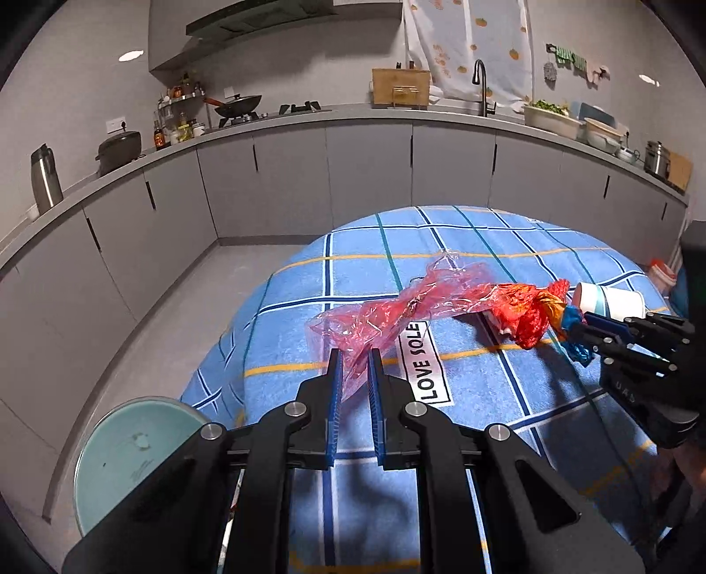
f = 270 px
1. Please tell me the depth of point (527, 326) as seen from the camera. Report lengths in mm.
Roughly 213 mm from the viewpoint.
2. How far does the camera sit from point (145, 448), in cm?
Looks like 20.9 cm.
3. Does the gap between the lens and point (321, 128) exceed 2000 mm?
No
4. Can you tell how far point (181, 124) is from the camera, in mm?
Around 1498 mm.
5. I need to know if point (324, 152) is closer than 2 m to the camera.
Yes
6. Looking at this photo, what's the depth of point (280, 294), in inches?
Its depth is about 11.7 in.
